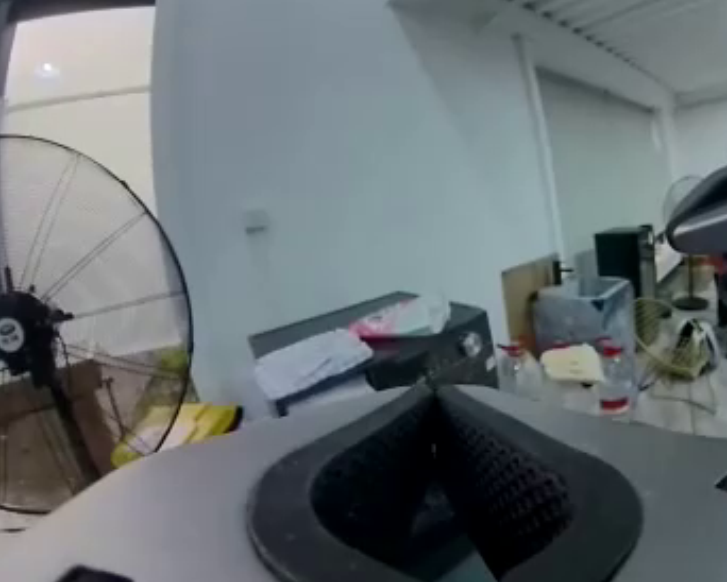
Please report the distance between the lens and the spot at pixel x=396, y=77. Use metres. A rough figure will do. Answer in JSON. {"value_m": 1.44}
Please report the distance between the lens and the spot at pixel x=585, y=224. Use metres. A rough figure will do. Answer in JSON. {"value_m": 2.51}
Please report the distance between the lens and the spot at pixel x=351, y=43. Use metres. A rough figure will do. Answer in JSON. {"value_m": 1.31}
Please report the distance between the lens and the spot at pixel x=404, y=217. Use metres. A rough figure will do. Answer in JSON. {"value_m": 1.57}
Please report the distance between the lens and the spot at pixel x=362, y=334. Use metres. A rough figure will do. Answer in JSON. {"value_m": 0.85}
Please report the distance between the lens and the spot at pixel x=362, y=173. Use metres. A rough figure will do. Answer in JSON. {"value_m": 1.45}
